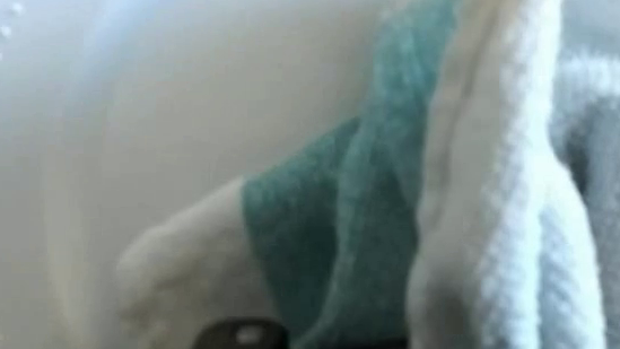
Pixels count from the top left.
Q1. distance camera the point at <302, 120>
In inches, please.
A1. 6.7 inches

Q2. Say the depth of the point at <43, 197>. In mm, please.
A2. 166 millimetres

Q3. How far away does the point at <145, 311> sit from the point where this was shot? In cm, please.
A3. 14.5 centimetres

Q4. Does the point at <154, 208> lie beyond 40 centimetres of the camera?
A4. no

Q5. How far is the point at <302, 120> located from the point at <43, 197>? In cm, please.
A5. 5.2 centimetres

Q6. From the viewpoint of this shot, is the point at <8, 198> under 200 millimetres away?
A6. yes

